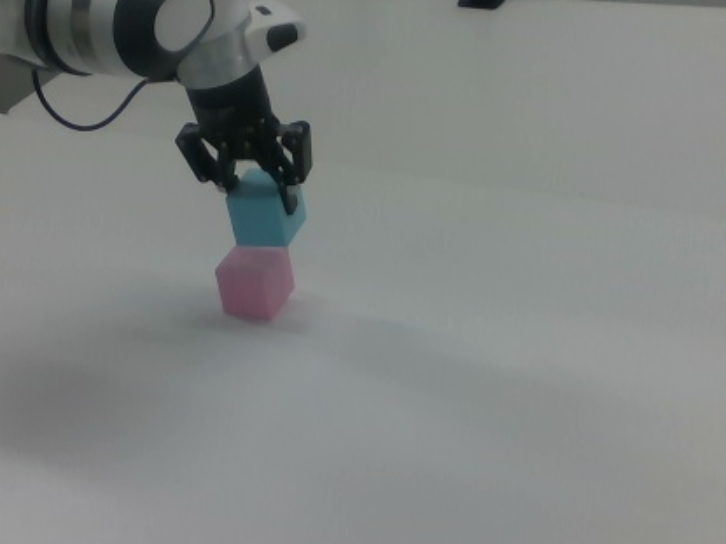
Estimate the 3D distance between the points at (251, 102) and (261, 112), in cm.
1.9
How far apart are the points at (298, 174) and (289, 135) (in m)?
0.045
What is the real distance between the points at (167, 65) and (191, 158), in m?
0.211
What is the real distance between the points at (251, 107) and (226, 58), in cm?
6.3
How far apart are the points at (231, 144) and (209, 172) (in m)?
0.056
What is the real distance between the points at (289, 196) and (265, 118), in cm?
9.9
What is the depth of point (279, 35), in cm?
98.9
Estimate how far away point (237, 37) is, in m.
0.960
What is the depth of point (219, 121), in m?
1.007
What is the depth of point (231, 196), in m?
1.107
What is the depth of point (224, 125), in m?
1.009
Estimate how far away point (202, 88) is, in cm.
100.3
